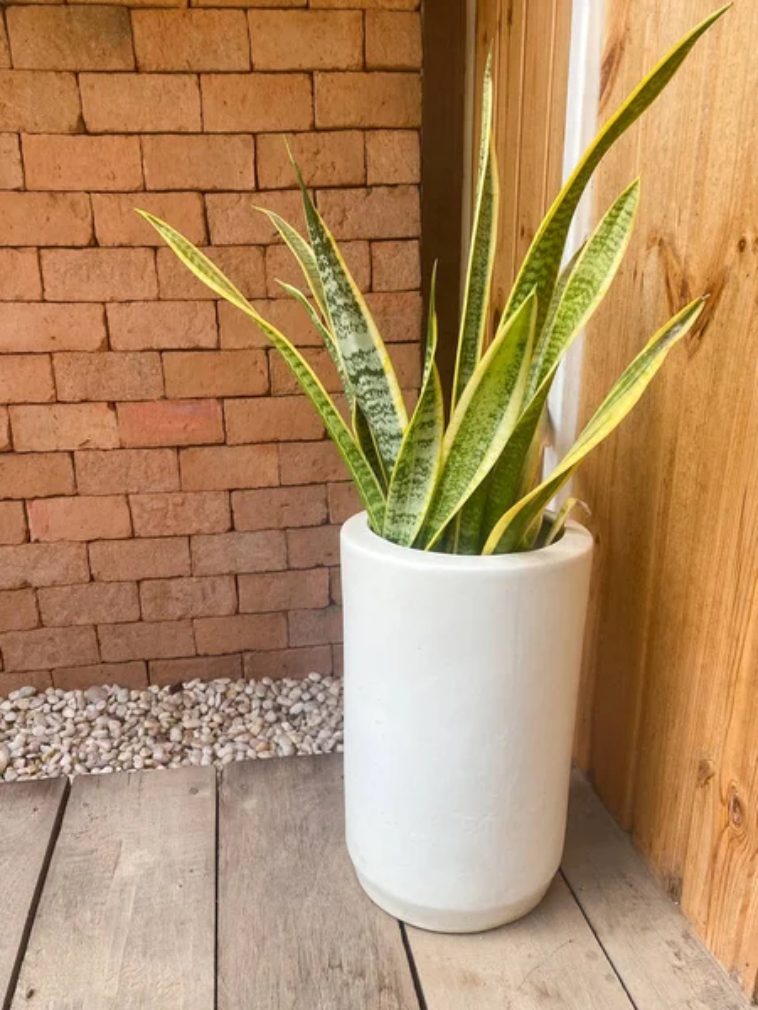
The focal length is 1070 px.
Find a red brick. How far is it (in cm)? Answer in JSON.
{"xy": [81, 162], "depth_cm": 182.4}
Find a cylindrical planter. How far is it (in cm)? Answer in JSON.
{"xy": [460, 722], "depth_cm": 133.8}
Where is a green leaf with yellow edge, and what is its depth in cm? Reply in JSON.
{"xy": [479, 251], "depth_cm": 139.0}
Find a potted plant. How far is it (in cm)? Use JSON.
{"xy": [467, 547], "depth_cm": 138.0}
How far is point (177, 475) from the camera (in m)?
2.004
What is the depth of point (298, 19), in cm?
180.4
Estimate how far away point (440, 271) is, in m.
1.987
